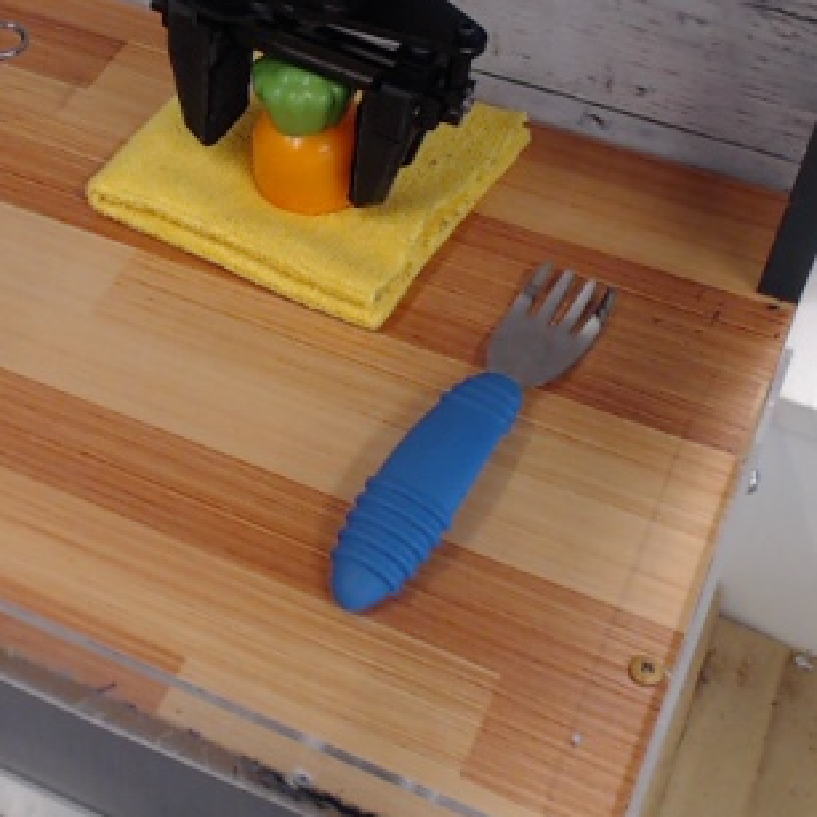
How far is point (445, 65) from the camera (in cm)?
45.4
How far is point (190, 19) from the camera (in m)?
0.468
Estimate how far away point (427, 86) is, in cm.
44.6
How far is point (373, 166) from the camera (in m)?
0.471
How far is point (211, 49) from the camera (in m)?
0.477
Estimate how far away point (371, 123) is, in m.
0.459
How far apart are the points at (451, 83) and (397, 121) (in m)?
0.018
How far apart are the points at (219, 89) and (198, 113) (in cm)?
1.0
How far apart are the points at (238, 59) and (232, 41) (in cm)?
0.9
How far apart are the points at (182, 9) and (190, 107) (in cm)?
3.7
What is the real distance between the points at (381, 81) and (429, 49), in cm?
1.9
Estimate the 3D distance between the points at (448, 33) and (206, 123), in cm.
9.0
